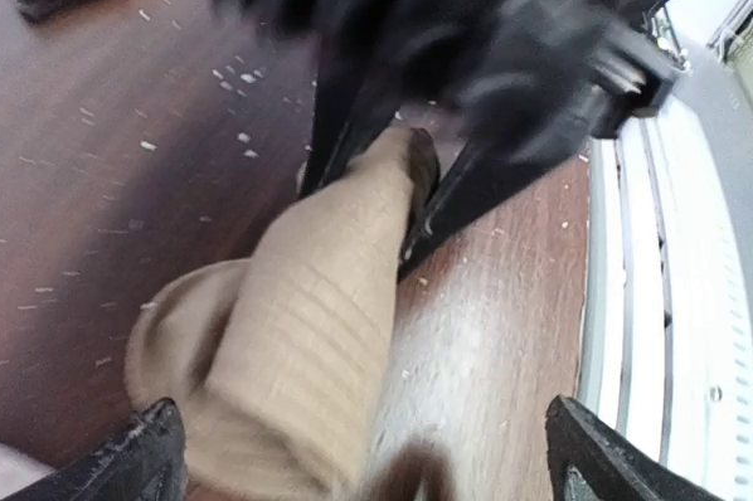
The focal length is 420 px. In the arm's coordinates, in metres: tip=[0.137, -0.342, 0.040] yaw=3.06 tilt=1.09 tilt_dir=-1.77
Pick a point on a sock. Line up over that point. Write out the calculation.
Sock: pixel (300, 337)
Where the gripper would land: (365, 427)
Offset right in the image ≈ -0.017 m
Offset up in the image ≈ 0.017 m
Image right, in the arm's axes = (cos(yaw), sin(yaw)) = (cos(3.06), sin(3.06)) = (-0.997, 0.082)
Image up, in the arm's axes = (-sin(yaw), cos(yaw)) = (-0.082, -0.997)
Move = offset right × image right + offset up × image up = -0.017 × (-0.997, 0.082) + 0.017 × (-0.082, -0.997) = (0.016, -0.018) m
New position = tip + move = (0.137, -0.342) + (0.016, -0.018) = (0.153, -0.360) m
Distance to move = √(0.016² + (-0.018)²) = 0.024 m
Lined up already (within 0.02 m)? 0.024 ≥ 0.02, so no
